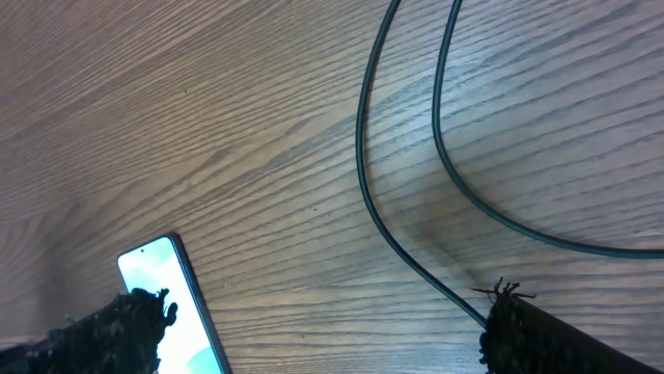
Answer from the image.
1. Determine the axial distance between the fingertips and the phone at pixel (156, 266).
About 163 mm.
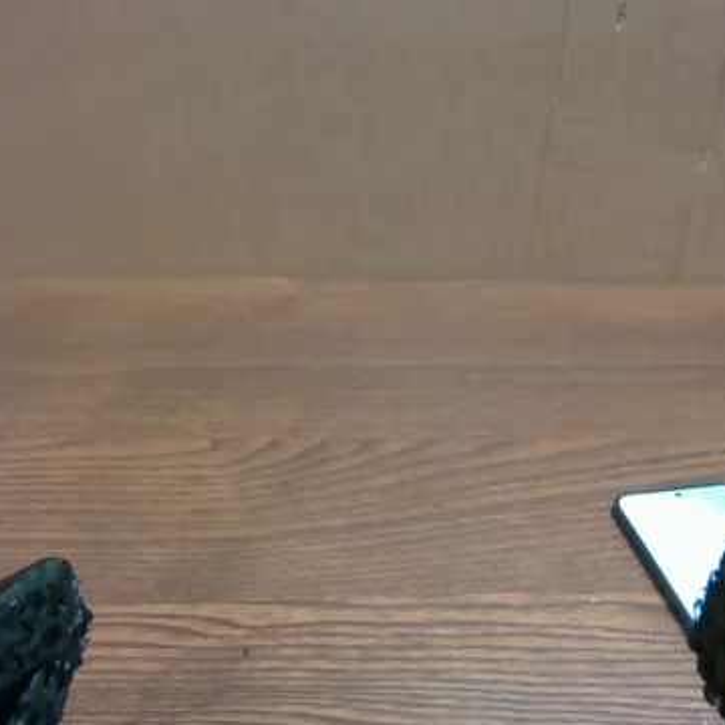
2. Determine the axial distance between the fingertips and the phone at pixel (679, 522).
About 198 mm.
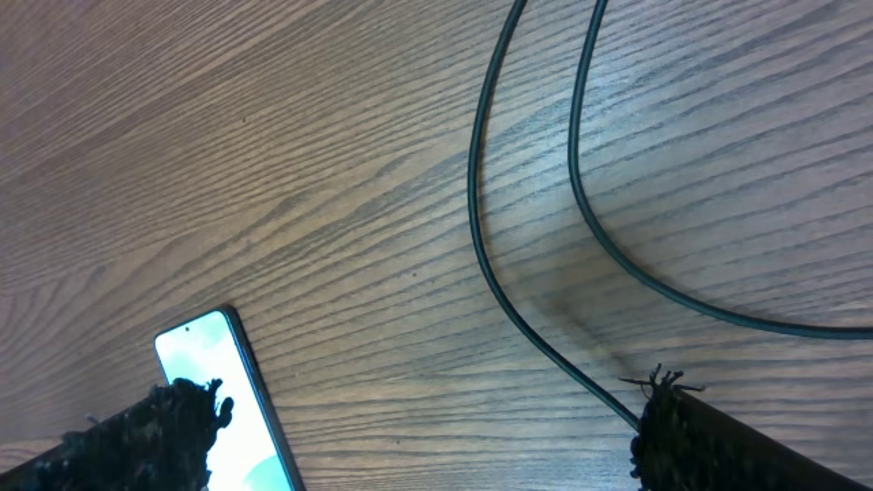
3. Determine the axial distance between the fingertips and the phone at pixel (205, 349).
About 163 mm.
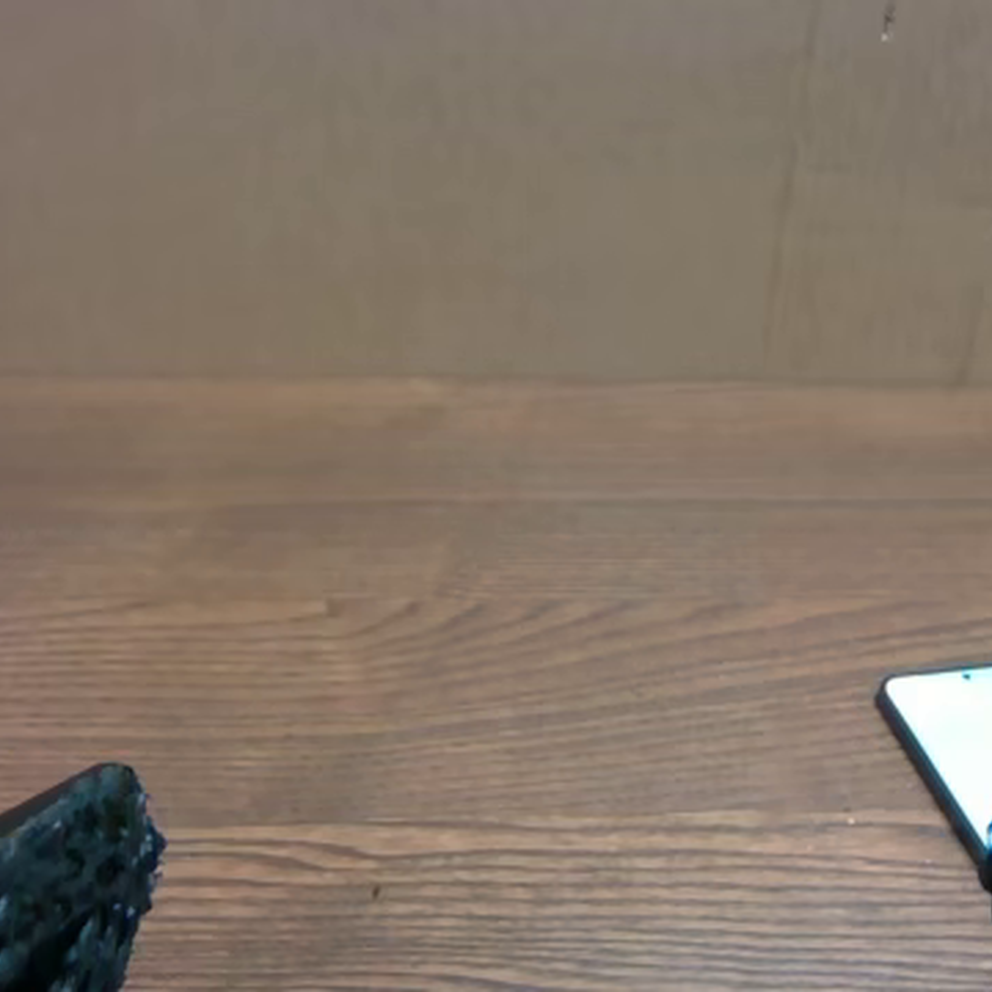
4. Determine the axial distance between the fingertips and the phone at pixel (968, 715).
About 198 mm.
